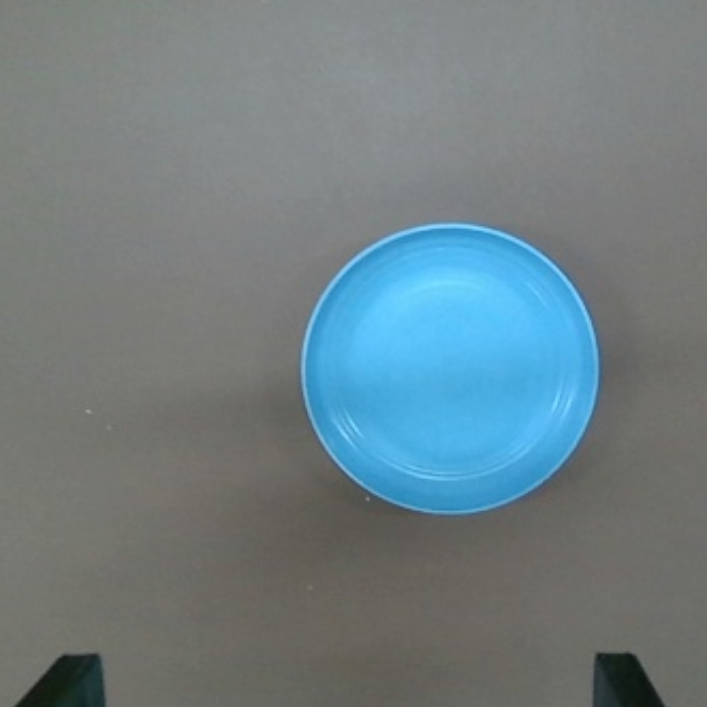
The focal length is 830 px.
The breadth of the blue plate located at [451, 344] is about 19.7 centimetres.
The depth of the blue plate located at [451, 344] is 56.9 centimetres.
